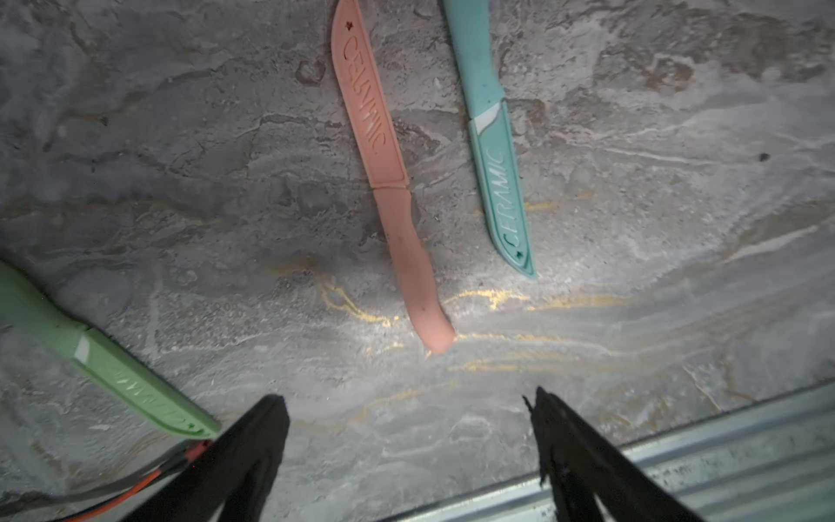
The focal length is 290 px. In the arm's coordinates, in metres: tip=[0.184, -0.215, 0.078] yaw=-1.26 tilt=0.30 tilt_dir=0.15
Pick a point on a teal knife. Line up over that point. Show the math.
Teal knife: at (485, 107)
Where the gripper would land: (405, 318)
Error right in the picture ~ 0.040 m
Error up in the picture ~ 0.104 m
Picture right, in the arm's axes = (cos(yaw), sin(yaw)) = (cos(-1.26), sin(-1.26)) = (0.306, -0.952)
Picture up, in the arm's axes = (-sin(yaw), cos(yaw)) = (0.952, 0.306)
Move = error right * picture right + error up * picture up = 0.040 * (0.306, -0.952) + 0.104 * (0.952, 0.306) = (0.111, -0.006) m
Goal = tip + move = (0.184, -0.215) + (0.111, -0.006) = (0.295, -0.221) m
Length of the move = sqrt(0.111**2 + (-0.006)**2) = 0.111 m
Lined up to begin with (within 0.02 m)? 0.111 >= 0.02, so no
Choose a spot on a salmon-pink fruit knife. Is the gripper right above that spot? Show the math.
Salmon-pink fruit knife: at (355, 64)
Where the gripper would land: (405, 318)
Error right in the picture ~ -0.023 m
Error up in the picture ~ 0.122 m
Picture right, in the arm's axes = (cos(yaw), sin(yaw)) = (cos(-1.26), sin(-1.26)) = (0.306, -0.952)
Picture up, in the arm's axes = (-sin(yaw), cos(yaw)) = (0.952, 0.306)
Move = error right * picture right + error up * picture up = -0.023 * (0.306, -0.952) + 0.122 * (0.952, 0.306) = (0.109, 0.059) m
Goal = tip + move = (0.184, -0.215) + (0.109, 0.059) = (0.293, -0.156) m
Length of the move = sqrt(0.109**2 + 0.059**2) = 0.124 m
Lined up (within 0.02 m)? 0.124 >= 0.02, so no
